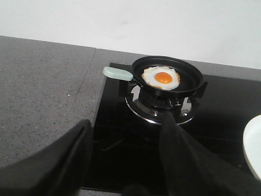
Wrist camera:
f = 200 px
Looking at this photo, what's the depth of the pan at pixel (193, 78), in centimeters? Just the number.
48.4
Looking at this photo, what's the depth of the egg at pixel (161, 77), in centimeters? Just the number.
46.4
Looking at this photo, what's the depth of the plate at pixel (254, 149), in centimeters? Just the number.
36.8
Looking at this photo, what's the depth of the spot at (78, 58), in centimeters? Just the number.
65.2
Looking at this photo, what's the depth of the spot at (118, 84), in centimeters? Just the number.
55.8
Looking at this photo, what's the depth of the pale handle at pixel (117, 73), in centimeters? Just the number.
38.6
